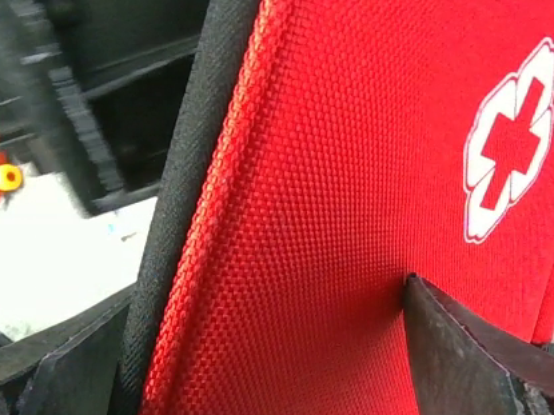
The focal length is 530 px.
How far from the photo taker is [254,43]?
8.9 cm

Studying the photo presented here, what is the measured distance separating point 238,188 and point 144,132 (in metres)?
0.031

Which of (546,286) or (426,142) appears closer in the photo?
(426,142)

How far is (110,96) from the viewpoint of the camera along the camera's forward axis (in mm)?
105

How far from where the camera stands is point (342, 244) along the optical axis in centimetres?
11.5

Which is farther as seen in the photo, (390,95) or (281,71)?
(390,95)

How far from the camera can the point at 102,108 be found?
0.343 feet

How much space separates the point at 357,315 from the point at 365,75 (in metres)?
0.056

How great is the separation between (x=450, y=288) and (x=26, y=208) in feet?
1.754

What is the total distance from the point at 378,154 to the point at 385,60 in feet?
0.066

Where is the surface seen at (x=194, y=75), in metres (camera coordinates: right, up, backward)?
(-0.014, 0.023, -0.091)

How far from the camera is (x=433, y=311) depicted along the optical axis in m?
0.113

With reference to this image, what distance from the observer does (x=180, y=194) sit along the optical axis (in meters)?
0.090

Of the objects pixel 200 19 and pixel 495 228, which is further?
pixel 495 228

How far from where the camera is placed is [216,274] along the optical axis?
3.65 inches

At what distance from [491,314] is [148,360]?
14.2cm

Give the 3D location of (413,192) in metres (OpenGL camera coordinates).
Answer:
(0.034, 0.004, -0.131)

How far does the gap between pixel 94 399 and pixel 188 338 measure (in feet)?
0.080

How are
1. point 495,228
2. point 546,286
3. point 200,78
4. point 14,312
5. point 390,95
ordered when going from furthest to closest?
point 14,312, point 546,286, point 495,228, point 390,95, point 200,78

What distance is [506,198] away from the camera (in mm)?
177

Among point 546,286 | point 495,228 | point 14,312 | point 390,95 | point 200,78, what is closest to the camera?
point 200,78

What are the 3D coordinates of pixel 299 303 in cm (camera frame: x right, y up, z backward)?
(0.5, -2.0, -10.9)

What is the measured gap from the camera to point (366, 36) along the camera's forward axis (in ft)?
0.346
